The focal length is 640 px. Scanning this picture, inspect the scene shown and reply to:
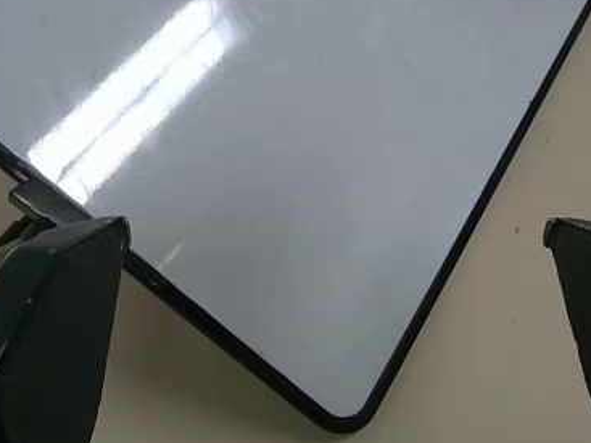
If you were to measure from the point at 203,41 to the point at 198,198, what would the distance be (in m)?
0.056

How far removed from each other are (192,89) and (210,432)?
4.58 inches

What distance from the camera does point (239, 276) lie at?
0.201 metres

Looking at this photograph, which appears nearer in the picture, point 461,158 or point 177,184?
point 177,184

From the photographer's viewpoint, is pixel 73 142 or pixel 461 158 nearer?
pixel 73 142

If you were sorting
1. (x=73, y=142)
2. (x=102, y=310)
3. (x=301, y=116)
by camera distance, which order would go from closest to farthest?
1. (x=102, y=310)
2. (x=73, y=142)
3. (x=301, y=116)

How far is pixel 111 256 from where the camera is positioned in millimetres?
101

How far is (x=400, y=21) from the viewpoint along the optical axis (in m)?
0.251

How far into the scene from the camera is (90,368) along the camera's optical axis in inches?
3.40

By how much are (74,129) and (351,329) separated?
10.8 centimetres

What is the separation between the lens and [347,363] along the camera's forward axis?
0.685ft

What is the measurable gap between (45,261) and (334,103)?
6.62 inches

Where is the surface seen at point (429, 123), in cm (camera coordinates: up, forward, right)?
(3.8, 24.5, 5.2)

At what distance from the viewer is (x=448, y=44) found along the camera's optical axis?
259 millimetres

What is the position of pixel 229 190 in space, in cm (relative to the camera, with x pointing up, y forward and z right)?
(1.0, 20.5, -2.1)

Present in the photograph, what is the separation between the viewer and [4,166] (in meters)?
0.179

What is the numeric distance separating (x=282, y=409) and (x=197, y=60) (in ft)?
0.402

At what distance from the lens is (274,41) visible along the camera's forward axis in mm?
225

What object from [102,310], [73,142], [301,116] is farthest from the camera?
[301,116]

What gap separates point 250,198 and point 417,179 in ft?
0.220

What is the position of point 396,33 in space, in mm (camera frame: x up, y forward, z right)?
(75, 249, 40)

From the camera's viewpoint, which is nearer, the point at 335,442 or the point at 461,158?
the point at 335,442

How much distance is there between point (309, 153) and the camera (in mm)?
221
